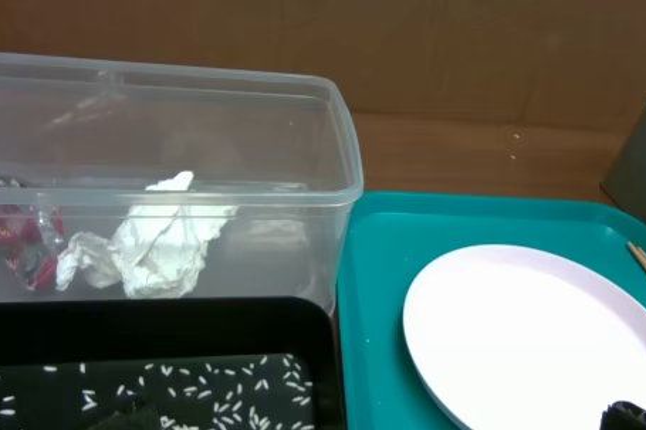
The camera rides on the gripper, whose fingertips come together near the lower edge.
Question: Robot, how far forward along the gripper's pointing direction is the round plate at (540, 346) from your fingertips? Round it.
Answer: 19cm

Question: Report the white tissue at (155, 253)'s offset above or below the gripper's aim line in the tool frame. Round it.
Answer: 4cm down

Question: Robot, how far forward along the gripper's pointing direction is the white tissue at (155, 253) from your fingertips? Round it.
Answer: 16cm

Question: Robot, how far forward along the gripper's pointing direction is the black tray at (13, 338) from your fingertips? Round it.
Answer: 13cm

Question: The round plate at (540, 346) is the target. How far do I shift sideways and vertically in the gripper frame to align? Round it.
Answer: 11cm right / 12cm down

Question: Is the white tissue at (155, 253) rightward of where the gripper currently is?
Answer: nope

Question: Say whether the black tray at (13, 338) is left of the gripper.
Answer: yep

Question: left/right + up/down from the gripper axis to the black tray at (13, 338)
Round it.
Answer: 20cm left / 7cm down

